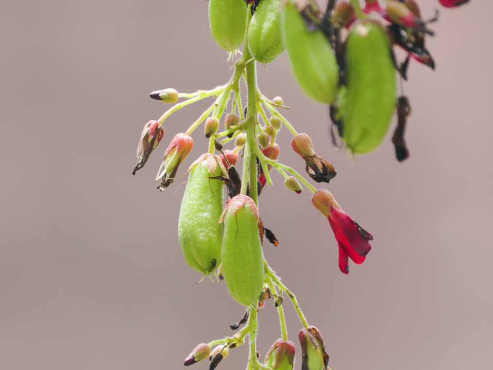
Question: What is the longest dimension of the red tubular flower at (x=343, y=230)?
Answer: 0.021 metres.

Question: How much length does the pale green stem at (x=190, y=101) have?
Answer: I make the pale green stem at (x=190, y=101) about 0.020 metres.

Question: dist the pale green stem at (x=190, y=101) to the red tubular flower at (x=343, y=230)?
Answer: They're about 0.051 metres apart.

